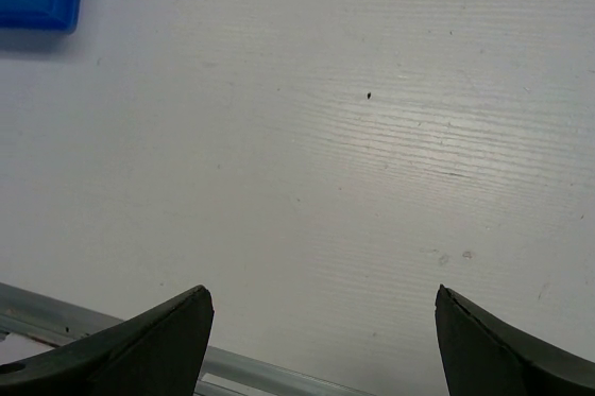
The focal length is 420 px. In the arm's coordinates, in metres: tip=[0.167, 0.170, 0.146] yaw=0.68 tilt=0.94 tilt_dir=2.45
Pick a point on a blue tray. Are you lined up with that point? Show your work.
Blue tray: pixel (24, 9)
Where the gripper would land if lowered straight down: (384, 282)
Offset right in the picture ≈ -0.276 m
Offset up in the picture ≈ 0.208 m
Picture right, in the arm's axes = (cos(yaw), sin(yaw)) = (cos(0.68), sin(0.68)) = (0.778, 0.629)
Picture up, in the arm's axes = (-sin(yaw), cos(yaw)) = (-0.629, 0.778)
Move = offset right * picture right + offset up * picture up = -0.276 * (0.778, 0.629) + 0.208 * (-0.629, 0.778) = (-0.346, -0.012) m
Target = tip + move = (0.167, 0.170) + (-0.346, -0.012) = (-0.179, 0.158) m
Distance to move = sqrt((-0.346)^2 + (-0.012)^2) = 0.346 m
Lined up (within 0.02 m)? 0.346 >= 0.02, so no
